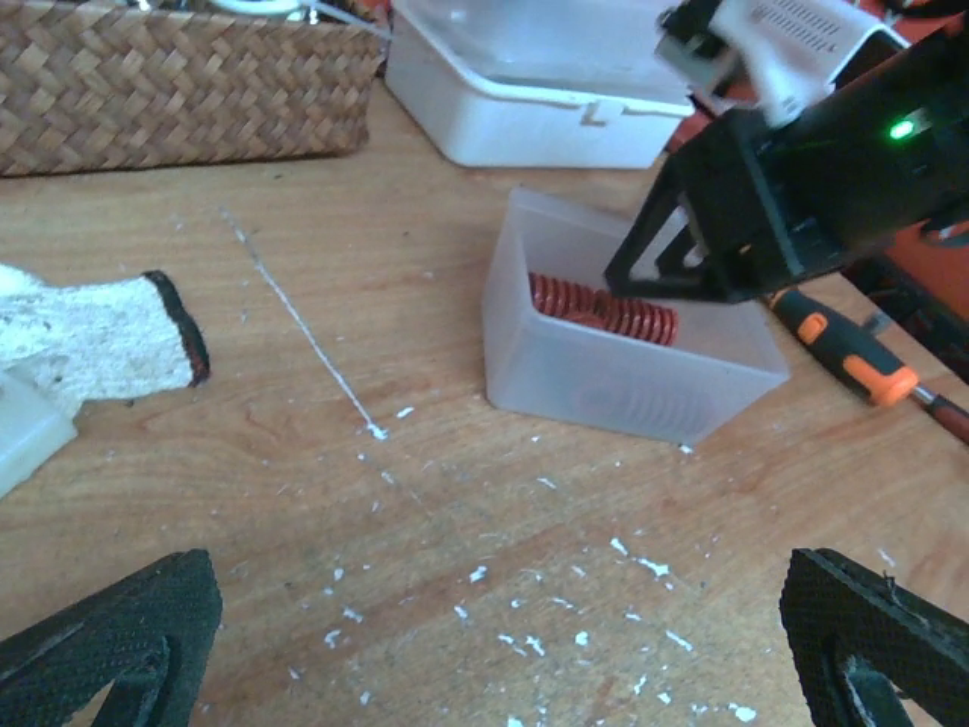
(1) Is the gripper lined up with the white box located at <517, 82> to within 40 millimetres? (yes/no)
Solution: no
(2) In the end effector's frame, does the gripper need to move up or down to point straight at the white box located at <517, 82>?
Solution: up
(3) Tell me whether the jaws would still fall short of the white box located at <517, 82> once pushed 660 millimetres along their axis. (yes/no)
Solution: no
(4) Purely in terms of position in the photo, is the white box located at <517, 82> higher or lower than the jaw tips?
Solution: higher
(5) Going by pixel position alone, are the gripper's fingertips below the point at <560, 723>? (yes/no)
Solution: no
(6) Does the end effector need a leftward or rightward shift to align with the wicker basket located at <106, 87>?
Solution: left
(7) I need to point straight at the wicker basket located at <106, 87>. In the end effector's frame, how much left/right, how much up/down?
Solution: 193 millimetres left, 73 millimetres up
